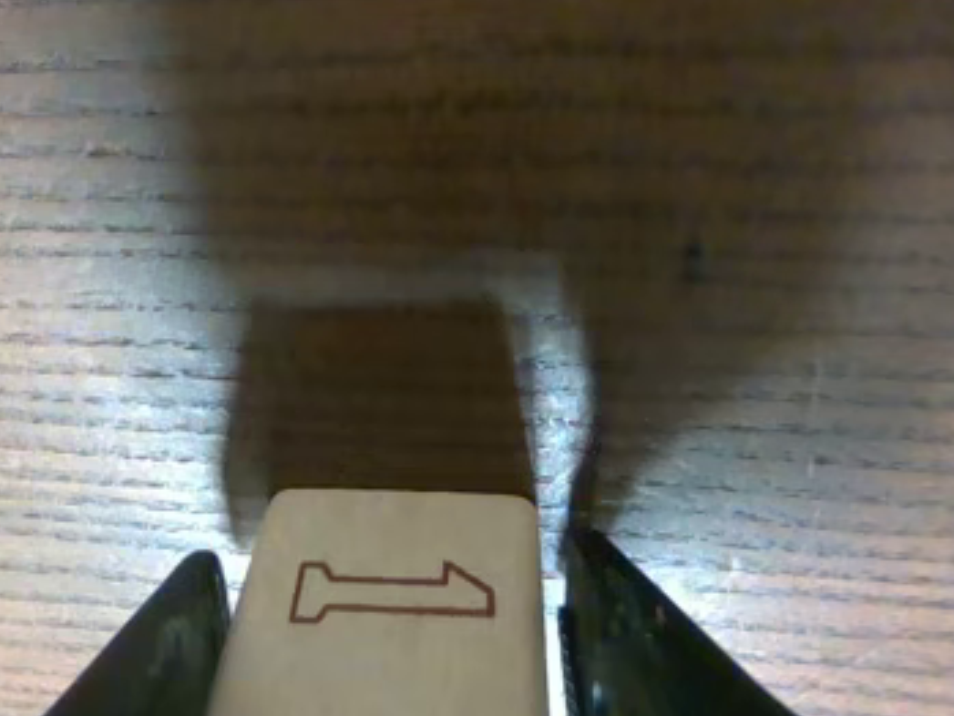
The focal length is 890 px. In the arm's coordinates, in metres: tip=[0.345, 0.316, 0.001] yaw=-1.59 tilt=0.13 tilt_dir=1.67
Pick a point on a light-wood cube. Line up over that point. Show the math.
Light-wood cube: at (378, 692)
Spot straight below the gripper: (382, 563)
Error right in the image: about 0.003 m
Error up in the image: about 0.009 m (as if seen from straight overhead; perspective puts the point's pixel below the landing spot)
Image right, in the arm's axes = (cos(yaw), sin(yaw)) = (cos(-1.59), sin(-1.59)) = (-0.019, -1.000)
Image up, in the arm's axes = (-sin(yaw), cos(yaw)) = (1.000, -0.019)
Move = error right * image right + error up * image up = 0.003 * (-0.019, -1.000) + 0.009 * (1.000, -0.019) = (0.009, -0.003) m
Goal = tip + move = (0.345, 0.316) + (0.009, -0.003) = (0.354, 0.313) m
Distance to move = sqrt(0.009^2 + (-0.003)^2) = 0.009 m
Lined up before moving (within 0.02 m)? 0.009 < 0.02, so yes
